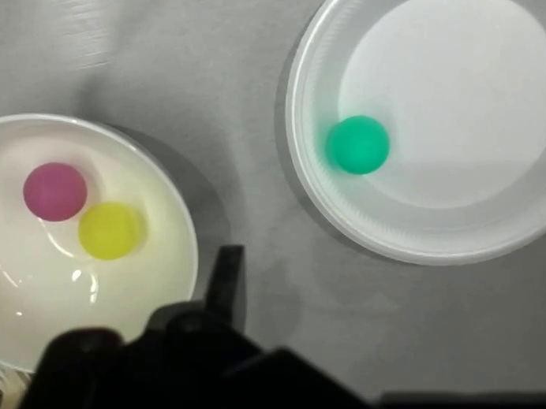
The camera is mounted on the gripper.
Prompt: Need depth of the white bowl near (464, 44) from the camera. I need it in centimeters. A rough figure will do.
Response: Somewhere near 39cm.

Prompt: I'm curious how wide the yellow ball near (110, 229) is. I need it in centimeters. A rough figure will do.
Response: 4cm, roughly.

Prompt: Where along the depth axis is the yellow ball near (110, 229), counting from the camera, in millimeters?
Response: Roughly 389mm from the viewpoint.

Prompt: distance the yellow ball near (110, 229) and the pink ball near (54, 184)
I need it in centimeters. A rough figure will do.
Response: 5cm or so.

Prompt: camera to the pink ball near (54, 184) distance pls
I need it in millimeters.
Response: 373mm or so.

